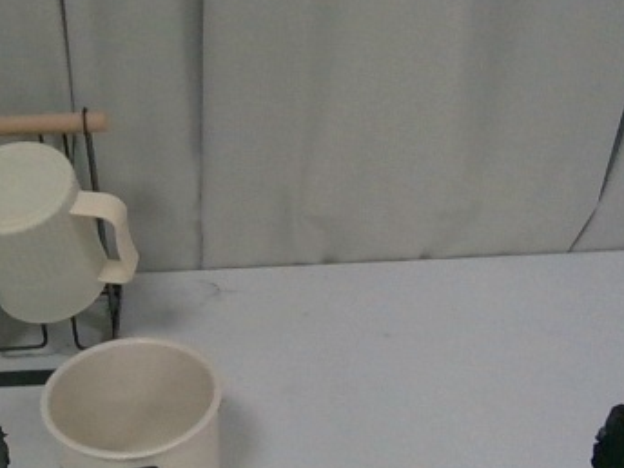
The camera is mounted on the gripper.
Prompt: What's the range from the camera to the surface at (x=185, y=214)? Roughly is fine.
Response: Its depth is about 60cm.

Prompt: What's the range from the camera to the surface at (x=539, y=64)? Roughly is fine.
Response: Its depth is about 58cm.

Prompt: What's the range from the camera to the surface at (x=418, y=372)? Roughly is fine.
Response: Its depth is about 53cm.

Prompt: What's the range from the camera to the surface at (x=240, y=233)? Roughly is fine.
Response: Its depth is about 62cm.

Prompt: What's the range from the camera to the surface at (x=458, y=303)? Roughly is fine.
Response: Its depth is about 61cm.

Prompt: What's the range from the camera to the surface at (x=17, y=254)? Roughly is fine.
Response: Its depth is about 41cm.

